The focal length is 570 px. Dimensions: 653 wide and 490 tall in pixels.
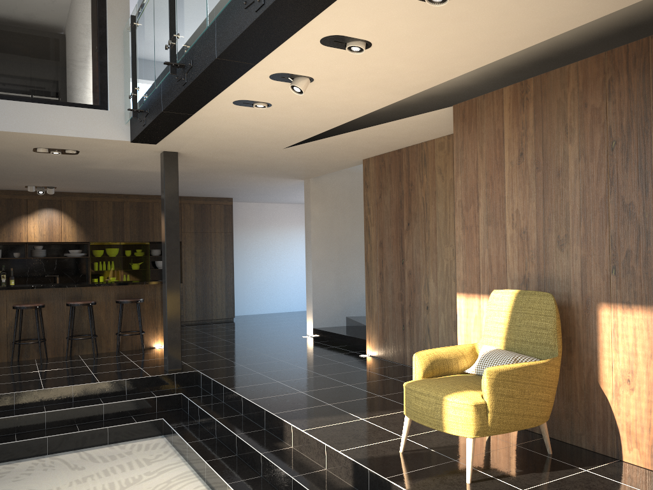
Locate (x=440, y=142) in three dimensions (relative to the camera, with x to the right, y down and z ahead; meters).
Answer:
(1.29, -1.25, 6.40)

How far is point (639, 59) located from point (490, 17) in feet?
3.66

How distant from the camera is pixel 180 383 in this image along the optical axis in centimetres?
681

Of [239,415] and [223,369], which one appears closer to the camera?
[239,415]

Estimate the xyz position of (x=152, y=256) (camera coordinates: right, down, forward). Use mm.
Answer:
(-3698, 72, 11989)

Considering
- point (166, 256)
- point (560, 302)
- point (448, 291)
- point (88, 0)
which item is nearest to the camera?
point (560, 302)

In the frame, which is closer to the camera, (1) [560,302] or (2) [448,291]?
(1) [560,302]

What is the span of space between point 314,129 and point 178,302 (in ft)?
9.01

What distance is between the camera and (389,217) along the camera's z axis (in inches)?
287

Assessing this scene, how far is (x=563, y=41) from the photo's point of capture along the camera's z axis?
4418 mm

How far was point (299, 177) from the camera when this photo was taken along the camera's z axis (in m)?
9.39

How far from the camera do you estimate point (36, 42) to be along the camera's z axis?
25901 mm

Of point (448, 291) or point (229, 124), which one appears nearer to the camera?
point (229, 124)

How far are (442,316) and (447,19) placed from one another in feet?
12.7

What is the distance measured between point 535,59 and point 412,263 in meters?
2.81

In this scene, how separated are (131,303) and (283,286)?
6.08m

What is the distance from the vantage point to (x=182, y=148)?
6799 mm

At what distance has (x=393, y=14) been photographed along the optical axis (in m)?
3.12

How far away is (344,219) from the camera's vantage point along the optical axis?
387 inches

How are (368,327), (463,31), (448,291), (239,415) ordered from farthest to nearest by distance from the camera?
(368,327)
(448,291)
(239,415)
(463,31)

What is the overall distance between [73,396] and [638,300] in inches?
221

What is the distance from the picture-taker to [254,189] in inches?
435

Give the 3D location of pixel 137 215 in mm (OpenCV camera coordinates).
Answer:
(-3832, -758, 11461)
